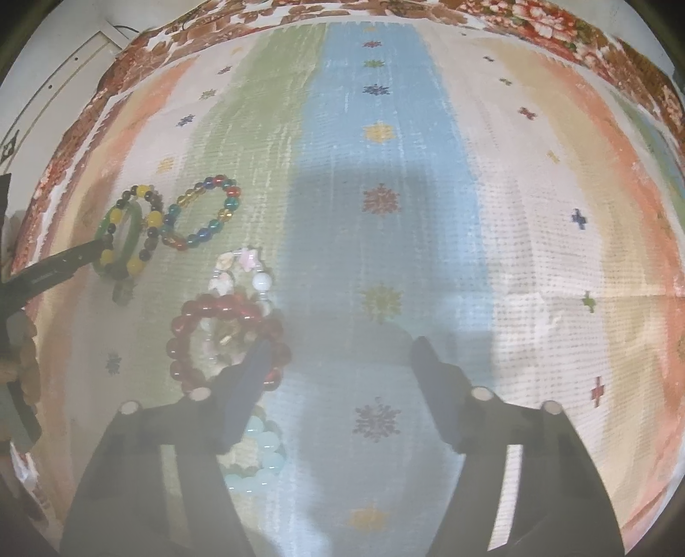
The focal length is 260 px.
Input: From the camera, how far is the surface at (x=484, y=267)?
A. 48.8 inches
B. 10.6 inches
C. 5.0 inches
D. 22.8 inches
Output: C
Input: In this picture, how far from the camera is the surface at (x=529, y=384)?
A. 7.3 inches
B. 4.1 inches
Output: B
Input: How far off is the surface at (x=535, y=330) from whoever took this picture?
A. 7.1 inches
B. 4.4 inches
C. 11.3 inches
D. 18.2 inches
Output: B
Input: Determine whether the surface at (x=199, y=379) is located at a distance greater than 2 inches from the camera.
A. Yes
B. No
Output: A
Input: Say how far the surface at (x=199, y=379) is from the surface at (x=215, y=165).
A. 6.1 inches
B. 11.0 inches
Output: A
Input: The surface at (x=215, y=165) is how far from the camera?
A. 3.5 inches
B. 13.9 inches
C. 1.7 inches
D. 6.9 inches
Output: D
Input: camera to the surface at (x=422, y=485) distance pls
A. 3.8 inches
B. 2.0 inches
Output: A
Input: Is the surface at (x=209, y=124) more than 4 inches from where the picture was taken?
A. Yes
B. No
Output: A
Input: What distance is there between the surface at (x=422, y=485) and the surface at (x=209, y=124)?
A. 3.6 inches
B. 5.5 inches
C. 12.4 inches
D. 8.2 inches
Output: C
